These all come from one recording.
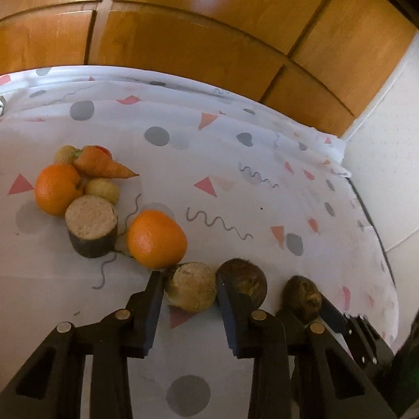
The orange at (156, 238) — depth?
4.5 inches.
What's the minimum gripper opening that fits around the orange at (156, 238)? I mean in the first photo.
1.6 inches.
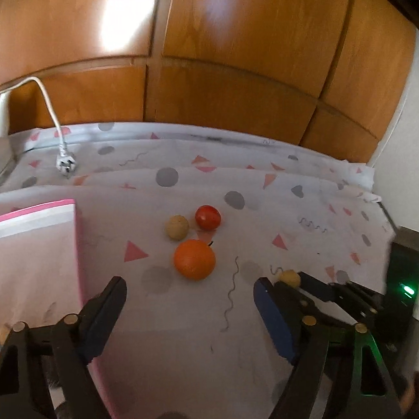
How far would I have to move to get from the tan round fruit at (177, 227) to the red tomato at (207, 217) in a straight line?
1.5 inches.
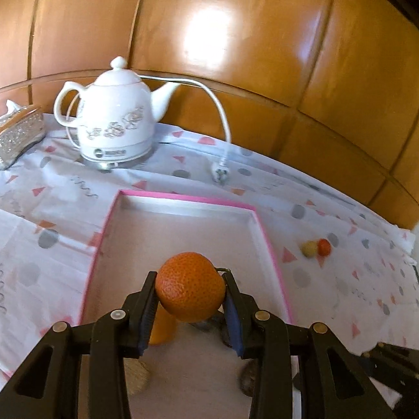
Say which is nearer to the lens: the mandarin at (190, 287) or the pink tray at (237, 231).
The mandarin.
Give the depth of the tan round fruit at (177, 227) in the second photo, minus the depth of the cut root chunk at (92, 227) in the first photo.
3.7 inches.
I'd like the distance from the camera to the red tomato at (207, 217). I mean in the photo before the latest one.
8.7 inches.
